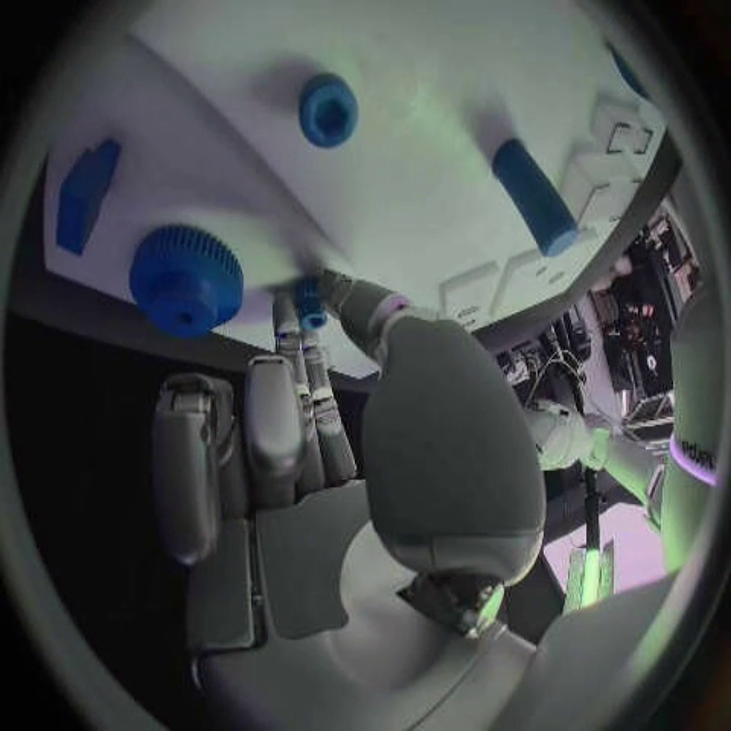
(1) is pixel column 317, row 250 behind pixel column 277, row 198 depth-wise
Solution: Yes
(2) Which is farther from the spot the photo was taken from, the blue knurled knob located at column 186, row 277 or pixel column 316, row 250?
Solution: Pixel column 316, row 250 is more distant.
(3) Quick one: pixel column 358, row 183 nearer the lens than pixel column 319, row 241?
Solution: Yes
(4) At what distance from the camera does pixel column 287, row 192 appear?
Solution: Roughly 2.7 inches.
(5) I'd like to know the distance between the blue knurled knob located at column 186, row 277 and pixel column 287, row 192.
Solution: 2.1 inches
